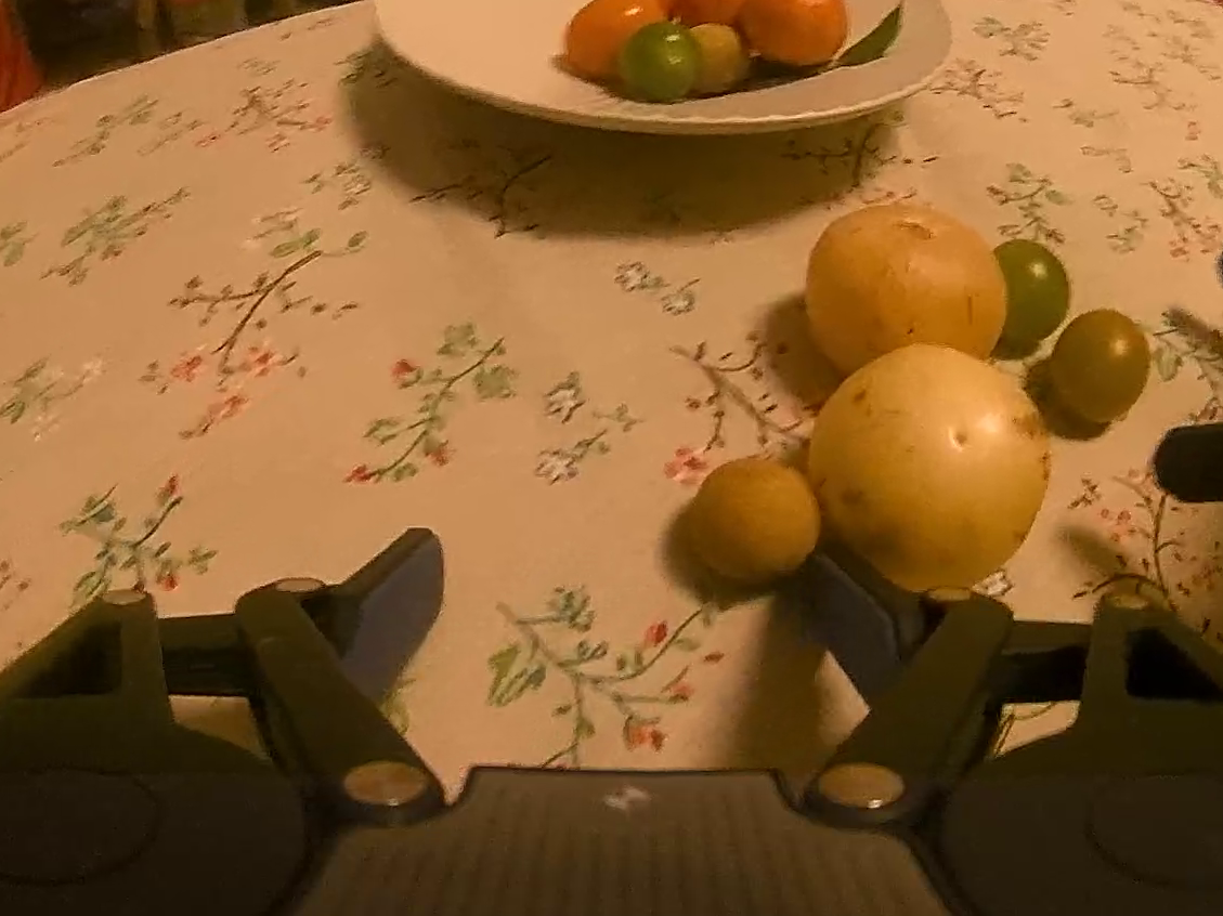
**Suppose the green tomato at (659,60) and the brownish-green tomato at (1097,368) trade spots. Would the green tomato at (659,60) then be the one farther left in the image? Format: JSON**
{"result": "no"}

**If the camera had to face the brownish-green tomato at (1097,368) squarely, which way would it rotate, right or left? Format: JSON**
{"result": "right"}

